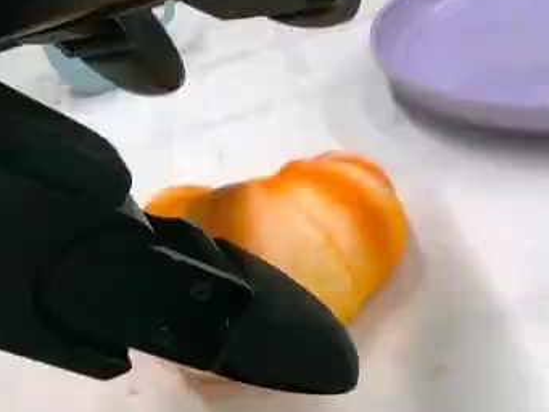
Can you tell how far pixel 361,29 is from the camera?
17.5 inches
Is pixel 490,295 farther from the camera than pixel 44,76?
no
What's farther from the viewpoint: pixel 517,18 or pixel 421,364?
pixel 517,18
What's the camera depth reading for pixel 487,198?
10.3 inches
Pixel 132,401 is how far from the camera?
9.0 inches
